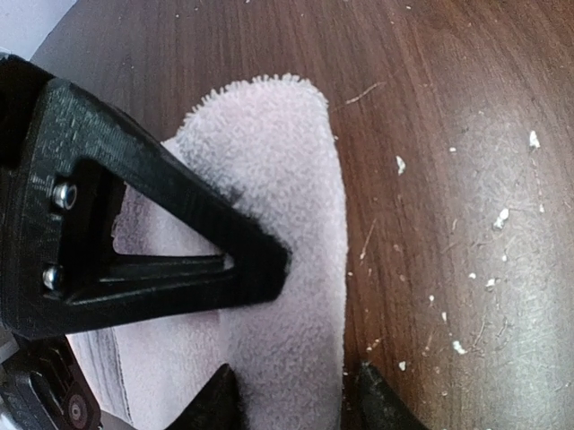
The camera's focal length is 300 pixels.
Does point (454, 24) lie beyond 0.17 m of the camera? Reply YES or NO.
NO
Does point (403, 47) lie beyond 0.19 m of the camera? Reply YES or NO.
NO
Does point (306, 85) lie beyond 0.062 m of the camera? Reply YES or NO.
YES
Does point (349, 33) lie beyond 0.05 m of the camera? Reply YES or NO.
YES
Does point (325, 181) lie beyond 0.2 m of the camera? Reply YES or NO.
NO
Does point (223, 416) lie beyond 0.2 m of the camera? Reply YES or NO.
NO
